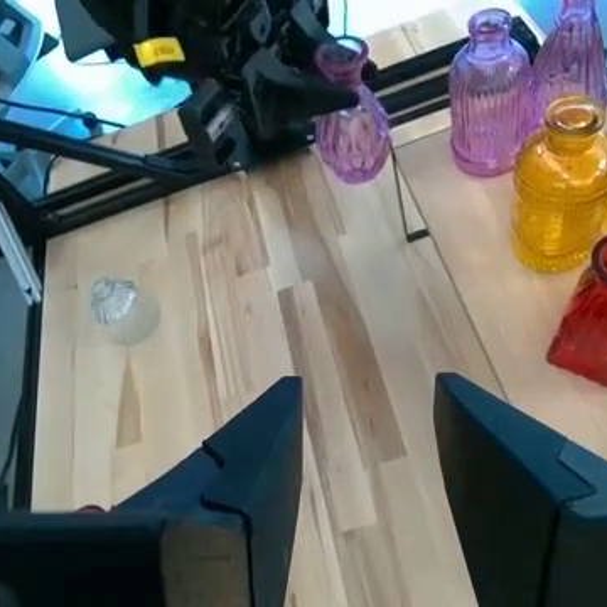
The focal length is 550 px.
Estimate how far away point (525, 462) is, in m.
0.069
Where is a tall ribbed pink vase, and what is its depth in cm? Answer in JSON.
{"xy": [493, 68], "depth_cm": 40.1}
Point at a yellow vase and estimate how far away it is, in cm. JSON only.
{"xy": [567, 161], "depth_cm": 34.0}
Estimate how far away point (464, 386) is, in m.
0.098
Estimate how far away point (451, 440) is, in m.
0.093
